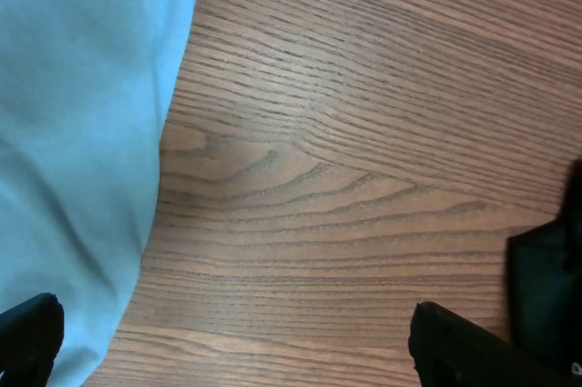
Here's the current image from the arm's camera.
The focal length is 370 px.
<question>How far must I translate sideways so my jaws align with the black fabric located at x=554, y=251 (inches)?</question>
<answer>right by 8.3 inches</answer>
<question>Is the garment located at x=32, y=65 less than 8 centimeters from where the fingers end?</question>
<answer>no</answer>
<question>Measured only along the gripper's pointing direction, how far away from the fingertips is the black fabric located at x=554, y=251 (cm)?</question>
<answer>12.7 centimeters</answer>
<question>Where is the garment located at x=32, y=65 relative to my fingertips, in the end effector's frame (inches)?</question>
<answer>left by 3.6 inches, up by 2.0 inches, forward by 3.8 inches</answer>
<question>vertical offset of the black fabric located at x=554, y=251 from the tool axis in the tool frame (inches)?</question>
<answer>down by 2.9 inches</answer>
